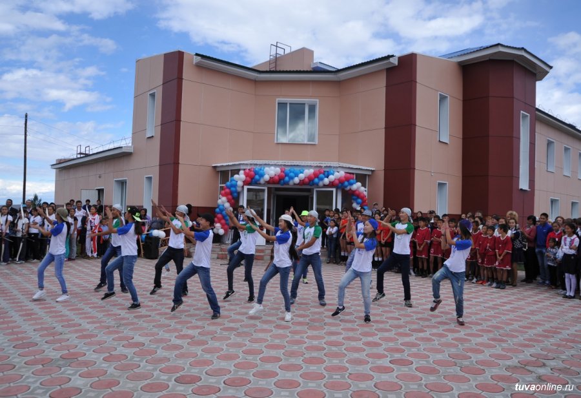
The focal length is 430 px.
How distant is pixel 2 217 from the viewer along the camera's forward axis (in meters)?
13.7

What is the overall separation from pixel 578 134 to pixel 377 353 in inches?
1023

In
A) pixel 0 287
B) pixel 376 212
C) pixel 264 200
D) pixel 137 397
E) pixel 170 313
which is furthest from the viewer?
pixel 264 200

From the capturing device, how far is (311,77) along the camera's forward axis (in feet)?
62.1

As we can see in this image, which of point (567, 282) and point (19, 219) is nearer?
point (567, 282)

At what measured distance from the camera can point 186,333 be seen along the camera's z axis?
245 inches

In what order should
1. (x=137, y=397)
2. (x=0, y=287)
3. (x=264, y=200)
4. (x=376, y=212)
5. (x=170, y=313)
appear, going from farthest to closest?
(x=264, y=200)
(x=376, y=212)
(x=0, y=287)
(x=170, y=313)
(x=137, y=397)

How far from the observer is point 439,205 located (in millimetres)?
18344

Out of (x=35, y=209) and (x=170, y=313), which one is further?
(x=35, y=209)

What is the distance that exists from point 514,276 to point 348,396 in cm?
922

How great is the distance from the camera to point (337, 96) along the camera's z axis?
1917 cm

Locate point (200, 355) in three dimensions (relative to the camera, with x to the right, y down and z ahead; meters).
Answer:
(-1.11, 1.94, 5.28)

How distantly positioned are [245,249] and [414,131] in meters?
10.4

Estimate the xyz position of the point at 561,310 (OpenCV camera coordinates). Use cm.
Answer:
(544, 224, 857)

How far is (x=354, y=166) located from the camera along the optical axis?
55.9 feet

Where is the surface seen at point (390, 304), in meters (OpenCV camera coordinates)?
(2.03, 2.13, 8.62)

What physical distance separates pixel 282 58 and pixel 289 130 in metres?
5.64

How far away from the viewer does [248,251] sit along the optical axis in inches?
343

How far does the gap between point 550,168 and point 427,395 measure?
23115 mm

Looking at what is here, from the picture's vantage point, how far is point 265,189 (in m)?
17.0

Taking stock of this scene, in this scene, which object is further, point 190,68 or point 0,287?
point 190,68

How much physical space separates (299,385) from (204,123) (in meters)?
14.9

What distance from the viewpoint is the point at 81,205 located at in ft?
53.3
